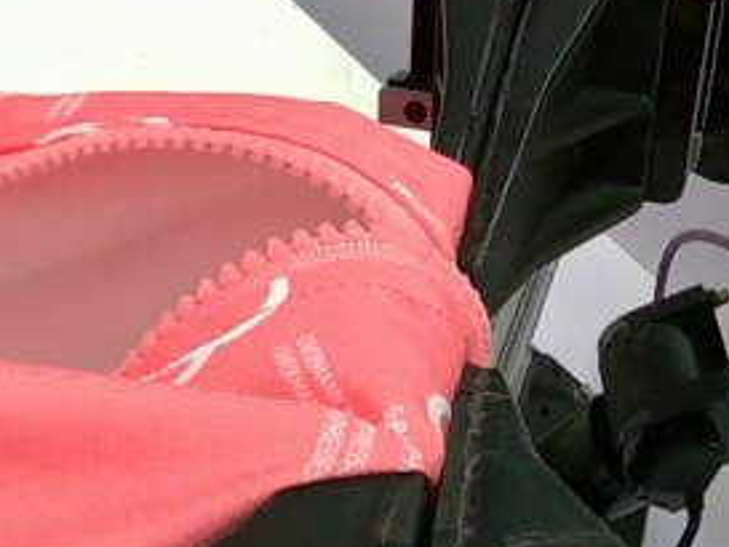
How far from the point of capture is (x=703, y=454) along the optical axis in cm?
47.6

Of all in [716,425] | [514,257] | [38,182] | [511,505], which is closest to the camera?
[511,505]

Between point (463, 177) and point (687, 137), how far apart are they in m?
0.088

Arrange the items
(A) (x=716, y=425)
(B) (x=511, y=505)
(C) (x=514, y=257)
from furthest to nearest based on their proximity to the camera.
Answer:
(A) (x=716, y=425) > (C) (x=514, y=257) > (B) (x=511, y=505)

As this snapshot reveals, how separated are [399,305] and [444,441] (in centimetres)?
3.2

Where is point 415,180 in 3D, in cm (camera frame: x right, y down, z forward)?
(0.8, -1.4, 16.0)

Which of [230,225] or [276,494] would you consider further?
[230,225]

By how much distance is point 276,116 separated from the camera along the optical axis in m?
0.164

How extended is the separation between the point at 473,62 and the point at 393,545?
5.06 inches

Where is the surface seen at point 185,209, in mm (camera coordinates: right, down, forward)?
(-28, -10, 169)

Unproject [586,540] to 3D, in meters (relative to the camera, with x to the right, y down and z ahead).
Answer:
(0.018, 0.021, 0.082)

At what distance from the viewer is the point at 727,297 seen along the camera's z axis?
48.5 cm

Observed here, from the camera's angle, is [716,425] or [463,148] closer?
[463,148]

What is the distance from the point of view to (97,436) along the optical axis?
11.8cm

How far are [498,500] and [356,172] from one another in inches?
2.97

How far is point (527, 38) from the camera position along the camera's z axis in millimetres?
196

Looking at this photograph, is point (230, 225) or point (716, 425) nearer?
point (230, 225)

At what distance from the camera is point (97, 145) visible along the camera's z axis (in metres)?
0.170

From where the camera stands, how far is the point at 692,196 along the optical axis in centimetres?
77.4

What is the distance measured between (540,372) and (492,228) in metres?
0.471

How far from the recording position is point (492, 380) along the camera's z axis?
13.4cm

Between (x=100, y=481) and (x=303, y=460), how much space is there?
2.4 cm

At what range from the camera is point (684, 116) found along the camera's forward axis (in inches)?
9.16
